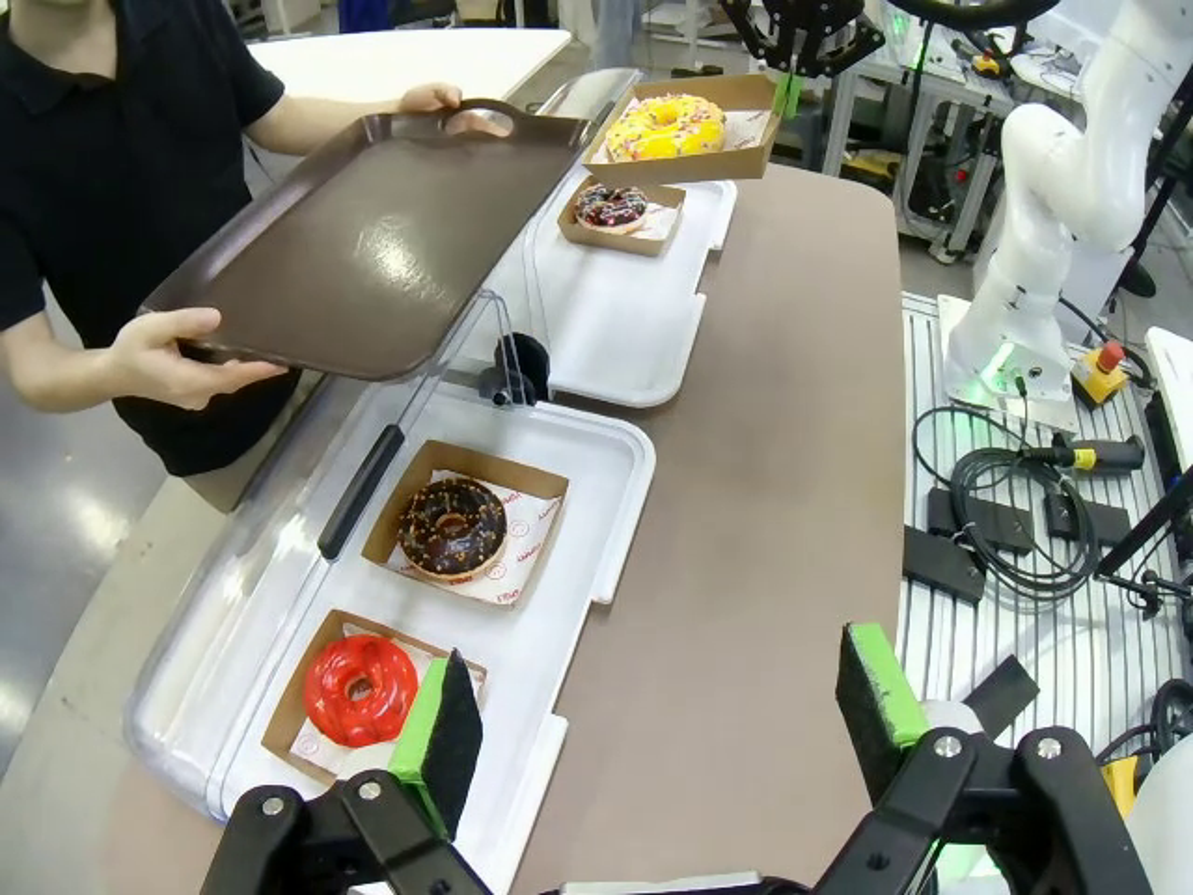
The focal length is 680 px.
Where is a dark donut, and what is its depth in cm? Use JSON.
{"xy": [603, 206], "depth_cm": 81.9}
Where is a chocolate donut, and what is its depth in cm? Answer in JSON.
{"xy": [453, 523], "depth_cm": 55.7}
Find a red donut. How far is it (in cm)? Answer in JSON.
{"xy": [362, 681], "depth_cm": 47.9}
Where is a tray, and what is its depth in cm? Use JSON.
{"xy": [349, 269], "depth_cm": 49.8}
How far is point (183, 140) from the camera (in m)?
0.52
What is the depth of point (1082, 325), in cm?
186.5
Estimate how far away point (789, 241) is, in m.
0.84
